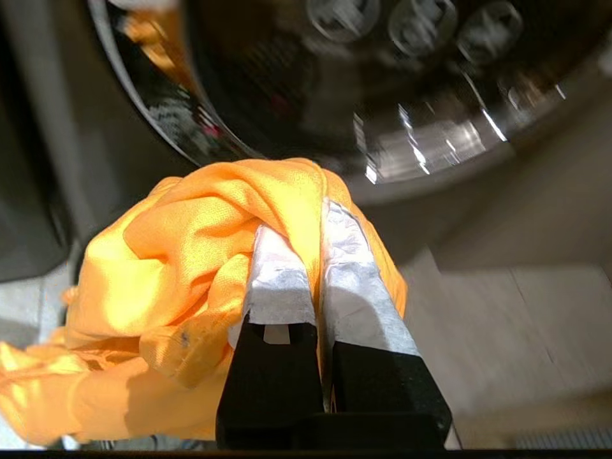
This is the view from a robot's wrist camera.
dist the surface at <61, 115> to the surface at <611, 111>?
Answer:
65.0 cm
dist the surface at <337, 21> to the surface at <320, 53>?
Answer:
3.6 cm
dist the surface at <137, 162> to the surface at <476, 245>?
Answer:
65.4 cm
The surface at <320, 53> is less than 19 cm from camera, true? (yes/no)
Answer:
No
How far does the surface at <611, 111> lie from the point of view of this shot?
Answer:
55.4 cm
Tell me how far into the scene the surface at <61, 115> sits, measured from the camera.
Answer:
38.8 cm
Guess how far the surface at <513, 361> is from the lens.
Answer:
89.5 cm
